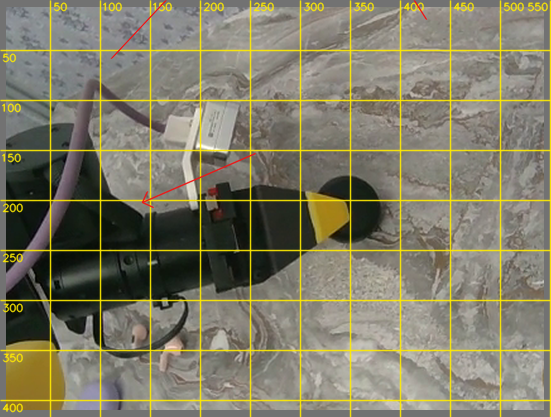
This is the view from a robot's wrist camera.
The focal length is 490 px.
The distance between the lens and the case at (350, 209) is 35.6 centimeters.
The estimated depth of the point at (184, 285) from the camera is 31.9 centimeters.
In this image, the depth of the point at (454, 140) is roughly 35.4 centimeters.
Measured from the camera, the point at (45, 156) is 27.3 centimeters away.
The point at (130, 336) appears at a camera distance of 50.3 centimeters.
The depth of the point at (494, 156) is 33.0 centimeters.
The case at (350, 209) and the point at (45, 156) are 20.0 centimeters apart.
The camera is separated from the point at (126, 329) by 50.9 centimeters.
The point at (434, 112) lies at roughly 37.5 centimeters from the camera.
